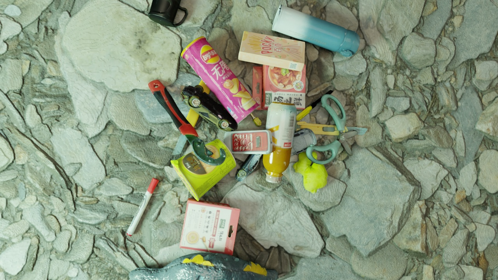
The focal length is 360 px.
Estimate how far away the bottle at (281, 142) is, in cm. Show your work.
Edges: (283, 102), (274, 183)
Actual size across the line of sight ≈ 19.1 cm
Apparent size = √((283 − 274)² + (183 − 102)²) = 81 px
Depth = focal length × actual size / apparent size = 360 × 19.1 / 81 = 84.9 cm
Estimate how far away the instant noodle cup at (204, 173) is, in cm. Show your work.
Edges: (182, 182), (228, 149)
Actual size across the line of sight ≈ 13.2 cm
Apparent size = √((228 − 182)² + (182 − 149)²) = 57 px
Depth = focal length × actual size / apparent size = 360 × 13.2 / 57 = 83.4 cm
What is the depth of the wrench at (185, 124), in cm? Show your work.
Edges: (148, 84), (222, 163)
Actual size across the line of sight ≈ 24.9 cm
Apparent size = √((222 − 148)² + (163 − 84)²) = 108 px
Depth = focal length × actual size / apparent size = 360 × 24.9 / 108 = 83.0 cm
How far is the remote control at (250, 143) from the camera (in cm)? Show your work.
Edges: (223, 142), (271, 139)
Actual size across the line of sight ≈ 11.3 cm
Apparent size = √((271 − 223)² + (142 − 139)²) = 48 px
Depth = focal length × actual size / apparent size = 360 × 11.3 / 48 = 84.8 cm
